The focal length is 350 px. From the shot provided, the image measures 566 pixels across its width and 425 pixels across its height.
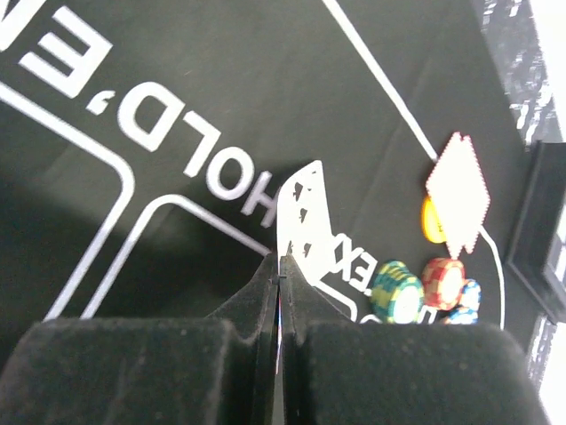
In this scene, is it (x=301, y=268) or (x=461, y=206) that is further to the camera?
(x=461, y=206)

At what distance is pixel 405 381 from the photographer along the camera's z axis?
3.0cm

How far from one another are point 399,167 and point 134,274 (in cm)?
17.7

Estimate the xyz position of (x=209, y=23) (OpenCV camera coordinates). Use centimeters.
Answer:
(-3.0, -7.6, 13.9)

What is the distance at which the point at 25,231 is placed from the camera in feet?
0.358

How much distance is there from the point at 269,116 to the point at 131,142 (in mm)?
64

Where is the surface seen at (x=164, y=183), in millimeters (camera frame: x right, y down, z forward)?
(-46, -11, 135)

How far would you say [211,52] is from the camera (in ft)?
0.463

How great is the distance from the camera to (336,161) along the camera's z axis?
0.638 ft

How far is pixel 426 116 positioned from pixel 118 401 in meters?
0.262

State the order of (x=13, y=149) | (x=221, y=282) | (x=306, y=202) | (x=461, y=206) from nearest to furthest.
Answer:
(x=13, y=149), (x=221, y=282), (x=306, y=202), (x=461, y=206)

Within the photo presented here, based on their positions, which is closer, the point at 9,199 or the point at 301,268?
the point at 9,199

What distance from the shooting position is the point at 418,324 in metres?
0.034

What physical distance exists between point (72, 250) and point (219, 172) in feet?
0.204

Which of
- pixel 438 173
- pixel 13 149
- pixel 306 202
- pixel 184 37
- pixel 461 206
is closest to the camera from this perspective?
pixel 13 149

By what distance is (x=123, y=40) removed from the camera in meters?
0.120

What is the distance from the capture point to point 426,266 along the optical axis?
27.2 centimetres

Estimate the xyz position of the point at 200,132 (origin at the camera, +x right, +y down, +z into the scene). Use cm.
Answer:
(-3.4, -3.3, 14.2)

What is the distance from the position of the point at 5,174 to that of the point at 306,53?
5.33 inches

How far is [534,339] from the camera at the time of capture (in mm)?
502

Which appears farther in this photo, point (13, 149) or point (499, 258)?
point (499, 258)

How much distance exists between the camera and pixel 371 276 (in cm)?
22.8

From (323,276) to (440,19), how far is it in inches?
7.83
